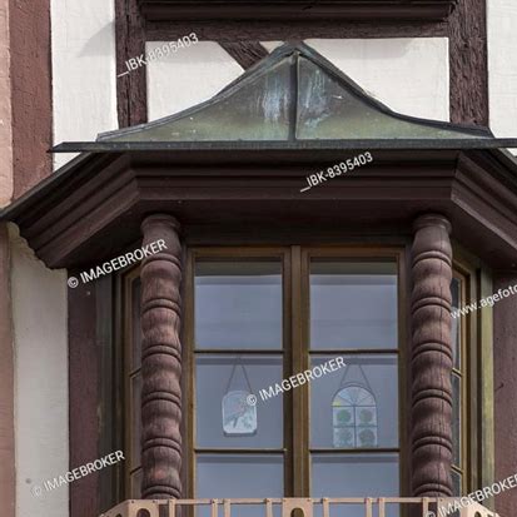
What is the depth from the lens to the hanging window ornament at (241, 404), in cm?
1606.2
